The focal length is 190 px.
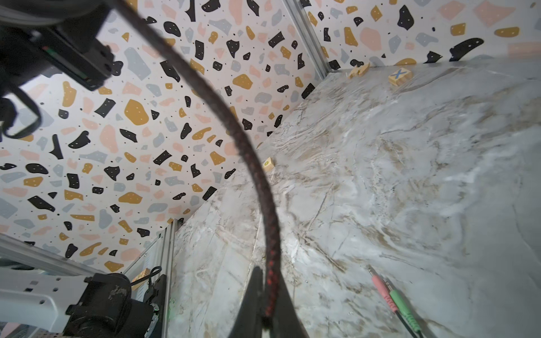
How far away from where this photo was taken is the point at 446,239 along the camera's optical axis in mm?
201

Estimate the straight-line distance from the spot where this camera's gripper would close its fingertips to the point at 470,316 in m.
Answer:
0.20

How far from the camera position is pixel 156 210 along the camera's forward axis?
64.9 cm

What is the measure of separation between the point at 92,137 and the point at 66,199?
0.19 m

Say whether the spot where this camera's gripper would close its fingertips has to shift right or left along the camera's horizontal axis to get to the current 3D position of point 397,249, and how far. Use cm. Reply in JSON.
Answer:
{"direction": "right", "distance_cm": 15.5}

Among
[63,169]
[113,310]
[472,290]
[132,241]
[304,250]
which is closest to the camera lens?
[472,290]

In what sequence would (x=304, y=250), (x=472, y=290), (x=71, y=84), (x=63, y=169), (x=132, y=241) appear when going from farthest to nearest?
(x=132, y=241) > (x=63, y=169) > (x=71, y=84) > (x=304, y=250) > (x=472, y=290)

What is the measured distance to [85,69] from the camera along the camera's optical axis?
0.17 meters

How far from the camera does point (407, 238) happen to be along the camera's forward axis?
222 mm

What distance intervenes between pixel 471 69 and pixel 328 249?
358mm

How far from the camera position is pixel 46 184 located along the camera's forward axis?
20.53 inches

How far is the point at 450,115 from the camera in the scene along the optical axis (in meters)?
0.28

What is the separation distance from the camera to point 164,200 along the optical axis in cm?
64.8

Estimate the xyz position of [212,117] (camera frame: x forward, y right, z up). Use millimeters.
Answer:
(613, -175, 152)

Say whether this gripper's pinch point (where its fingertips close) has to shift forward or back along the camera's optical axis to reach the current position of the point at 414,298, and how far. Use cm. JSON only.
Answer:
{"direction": "forward", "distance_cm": 9.5}

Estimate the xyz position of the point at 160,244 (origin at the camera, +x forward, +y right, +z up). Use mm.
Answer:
(620, -345, -237)

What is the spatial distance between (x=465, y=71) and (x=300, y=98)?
44.0 centimetres

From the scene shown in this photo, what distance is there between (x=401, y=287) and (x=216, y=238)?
36.6 centimetres

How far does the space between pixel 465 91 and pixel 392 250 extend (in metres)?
0.26

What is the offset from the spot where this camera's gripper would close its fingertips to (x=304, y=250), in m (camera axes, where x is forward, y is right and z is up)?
(0.200, 0.060, -0.070)

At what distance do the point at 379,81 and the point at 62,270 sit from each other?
1.01 metres

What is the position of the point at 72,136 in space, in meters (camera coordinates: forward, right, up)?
(0.510, -0.520, 0.079)

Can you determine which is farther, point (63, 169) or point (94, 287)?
point (63, 169)

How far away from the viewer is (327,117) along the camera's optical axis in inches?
18.80

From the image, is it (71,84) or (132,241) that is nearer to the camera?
(71,84)

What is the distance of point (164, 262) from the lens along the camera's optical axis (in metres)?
0.54

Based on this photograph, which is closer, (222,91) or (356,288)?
(356,288)
